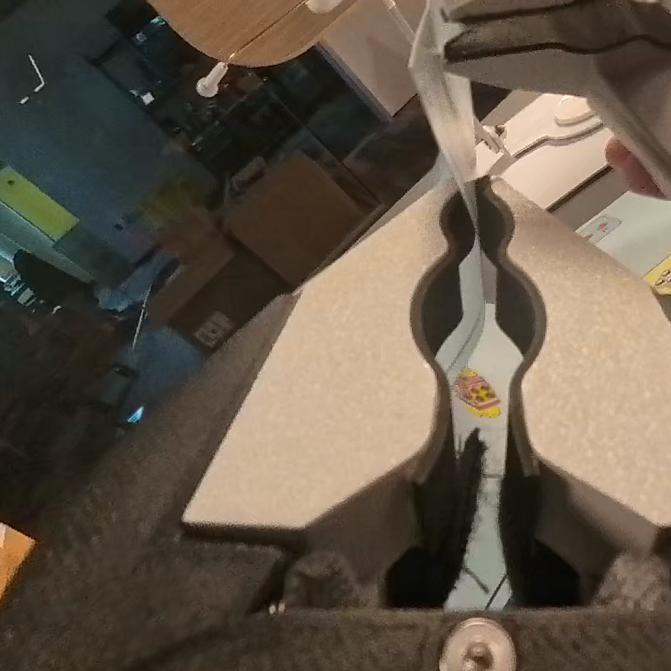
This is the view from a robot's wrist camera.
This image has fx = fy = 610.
Q: Tell me if pixel x=49, y=463 is farther away than pixel x=586, y=70. Format: JSON
A: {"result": true}
Q: Is it pixel x=79, y=432 or pixel x=253, y=253 that's closer to the camera? Format: JSON
A: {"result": "pixel x=253, y=253"}
Q: What depth would a depth sensor at the camera report for pixel x=393, y=94? (in metres) Roughly is fine. Format: JSON
A: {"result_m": 3.8}
Q: Which of pixel x=495, y=344 and pixel x=335, y=163 is at the greater distance from the camera? Format: JSON
A: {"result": "pixel x=335, y=163"}
Q: Could you tell me how far apart pixel x=335, y=163 and pixel x=79, y=432 really are? (in metres) Roughly is fine. Format: JSON
A: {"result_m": 2.1}
